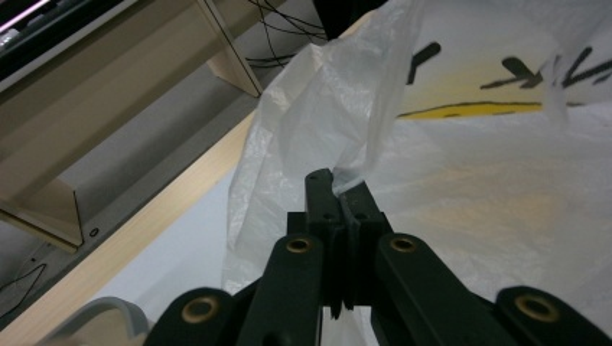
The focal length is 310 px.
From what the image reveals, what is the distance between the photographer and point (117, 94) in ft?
4.409

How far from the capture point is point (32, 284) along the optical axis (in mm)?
1486

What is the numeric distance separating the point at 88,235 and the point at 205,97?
1.042 metres

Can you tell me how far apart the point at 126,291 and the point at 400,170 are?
30.3 centimetres

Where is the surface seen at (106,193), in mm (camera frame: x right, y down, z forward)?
(-1128, 115, 1757)

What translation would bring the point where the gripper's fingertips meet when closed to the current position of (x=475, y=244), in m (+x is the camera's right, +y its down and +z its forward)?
(0.112, 0.043, 0.109)

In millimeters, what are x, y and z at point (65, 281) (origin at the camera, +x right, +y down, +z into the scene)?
(-312, 141, 403)

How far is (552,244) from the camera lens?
20.5cm

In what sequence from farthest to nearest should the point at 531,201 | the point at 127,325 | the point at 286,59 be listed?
1. the point at 286,59
2. the point at 531,201
3. the point at 127,325

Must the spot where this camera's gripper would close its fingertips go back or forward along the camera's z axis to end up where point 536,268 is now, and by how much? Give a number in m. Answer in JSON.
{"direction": "forward", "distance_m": 0.087}

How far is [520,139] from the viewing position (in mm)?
256

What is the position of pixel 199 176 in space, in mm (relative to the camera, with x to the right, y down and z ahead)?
(-144, 4, 427)

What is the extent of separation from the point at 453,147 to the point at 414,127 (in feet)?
0.148

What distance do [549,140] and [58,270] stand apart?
6.264 ft

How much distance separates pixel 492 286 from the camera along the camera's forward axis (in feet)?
0.668

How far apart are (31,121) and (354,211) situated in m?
1.555

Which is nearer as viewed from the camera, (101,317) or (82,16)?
(101,317)

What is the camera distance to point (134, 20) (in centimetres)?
126.4

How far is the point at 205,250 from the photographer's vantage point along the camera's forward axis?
0.318m

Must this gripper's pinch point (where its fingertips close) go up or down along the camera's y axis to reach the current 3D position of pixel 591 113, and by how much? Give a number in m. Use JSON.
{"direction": "up", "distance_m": 0.056}

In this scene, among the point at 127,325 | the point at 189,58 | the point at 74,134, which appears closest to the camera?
the point at 127,325

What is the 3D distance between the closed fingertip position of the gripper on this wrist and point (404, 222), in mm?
157

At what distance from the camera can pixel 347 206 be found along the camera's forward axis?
0.277ft

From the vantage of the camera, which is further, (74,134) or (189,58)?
(189,58)

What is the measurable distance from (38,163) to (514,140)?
63.68 inches

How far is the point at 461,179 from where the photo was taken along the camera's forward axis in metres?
0.254

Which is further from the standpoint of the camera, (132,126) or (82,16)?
(132,126)
